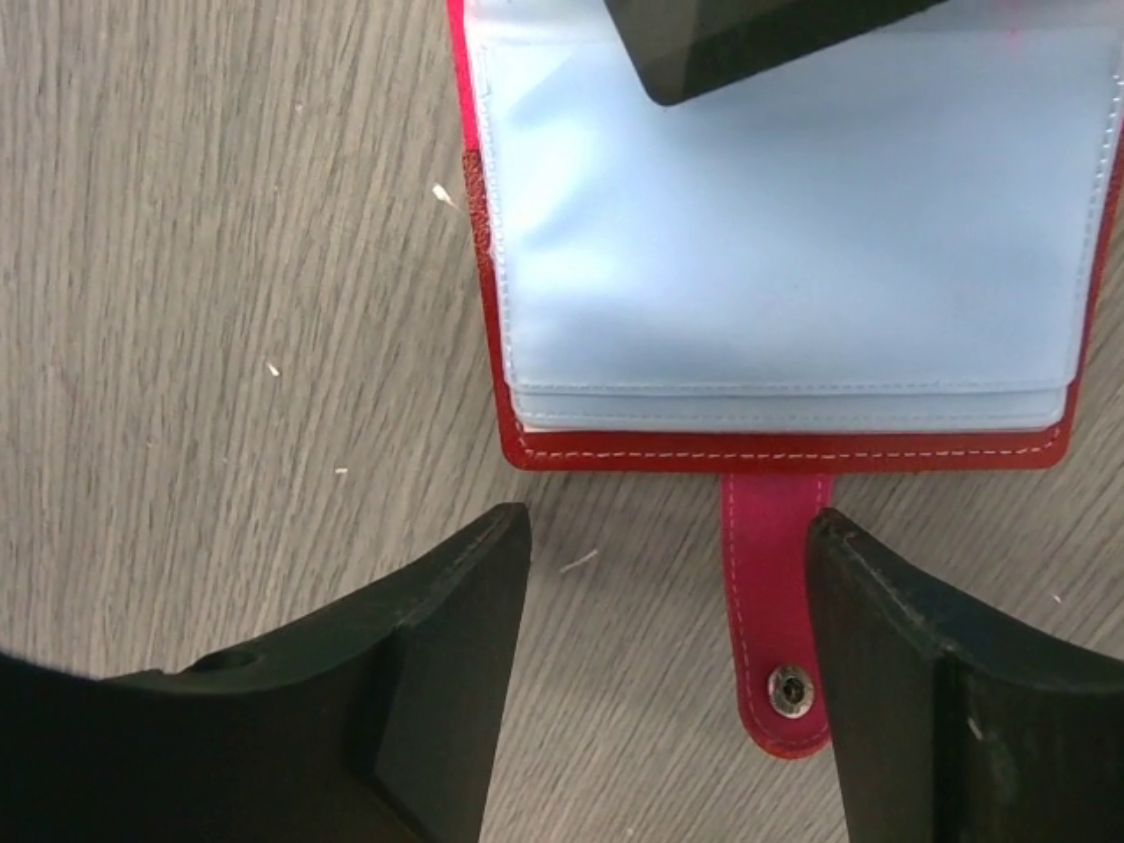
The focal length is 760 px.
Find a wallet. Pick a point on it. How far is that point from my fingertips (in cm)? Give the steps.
Where the fingertips would meet: pixel (660, 523), depth ≈ 14.9 cm
Wallet: pixel (791, 255), depth ≈ 11.8 cm
Ahead = object depth - fingertip depth = 11.8 - 14.9 = -3.1 cm
Right of the fingertips ≈ 2.1 cm
Down from the fingertips ≈ -4.5 cm
Straight-line distance = √(ahead² + right² + down²) = √((-3.1)² + 2.1² + (-4.5)²) = 5.9 cm
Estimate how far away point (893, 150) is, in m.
0.11
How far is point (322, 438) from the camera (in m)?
0.15
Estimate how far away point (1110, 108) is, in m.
0.11
